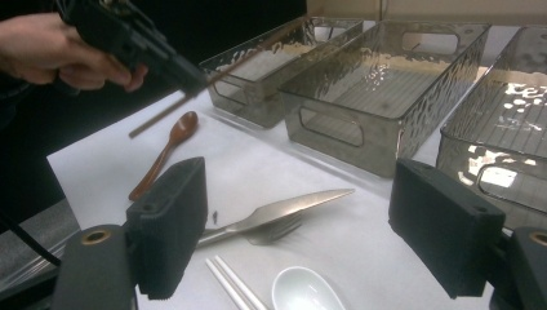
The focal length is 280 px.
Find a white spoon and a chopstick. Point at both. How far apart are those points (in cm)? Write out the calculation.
White spoon: pixel (302, 292), depth ≈ 20.8 cm
Chopstick: pixel (232, 279), depth ≈ 24.2 cm
Offset in the image plane ≈ 5.7 cm
Depth offset = 24.2 - 20.8 = 3.4 cm
Total distance = sqrt(offset in the image plane^2 + depth offset^2) = sqrt(5.7^2 + 3.4^2) = 6.6 cm
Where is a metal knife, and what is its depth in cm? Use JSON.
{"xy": [284, 208], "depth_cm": 26.8}
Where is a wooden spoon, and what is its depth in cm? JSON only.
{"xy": [185, 127], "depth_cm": 43.5}
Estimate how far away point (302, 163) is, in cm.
34.0
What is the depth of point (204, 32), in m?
1.360
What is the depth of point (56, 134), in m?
1.147
